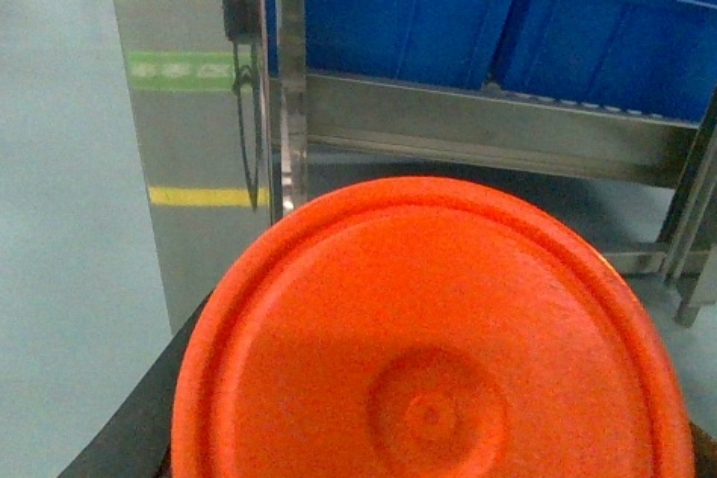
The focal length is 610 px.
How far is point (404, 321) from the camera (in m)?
0.06
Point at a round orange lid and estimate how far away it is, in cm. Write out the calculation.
Position in the image: (434, 359)
Edge pixels: (186, 350), (664, 350)
Size in pixels = 664 - 186 = 478 px
Physical size ≈ 5.1 cm
Depth = focal length · physical size / size in pixels = 610 · 5.1 / 478 = 6.5 cm
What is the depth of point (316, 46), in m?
0.83
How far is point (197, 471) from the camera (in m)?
0.06
